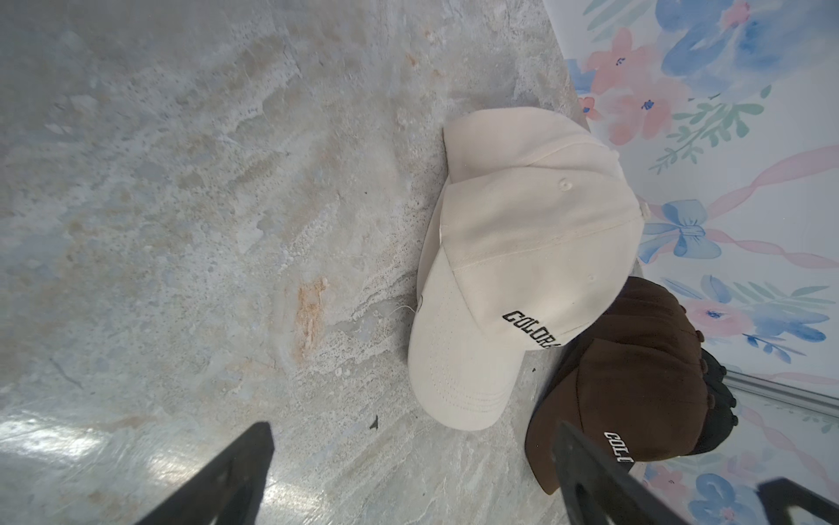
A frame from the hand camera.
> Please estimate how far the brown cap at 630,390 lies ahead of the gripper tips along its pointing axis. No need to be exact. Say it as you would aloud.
seven inches
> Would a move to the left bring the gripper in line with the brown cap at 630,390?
nope
